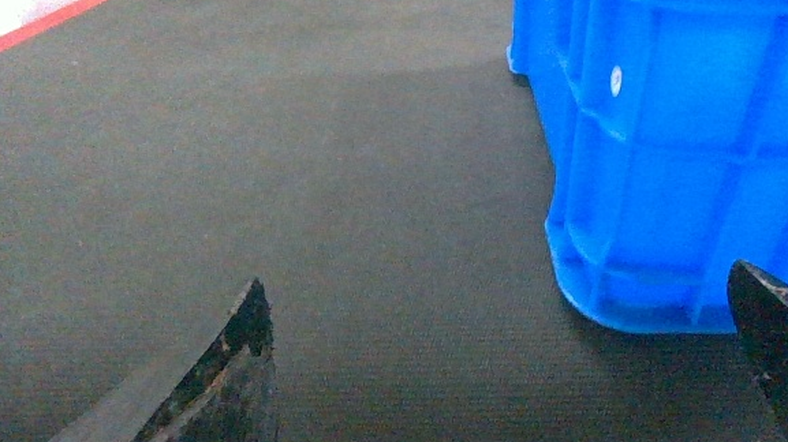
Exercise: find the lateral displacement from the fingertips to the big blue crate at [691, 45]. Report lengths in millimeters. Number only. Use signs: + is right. +65
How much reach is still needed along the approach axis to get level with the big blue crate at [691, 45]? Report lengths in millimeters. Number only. 85
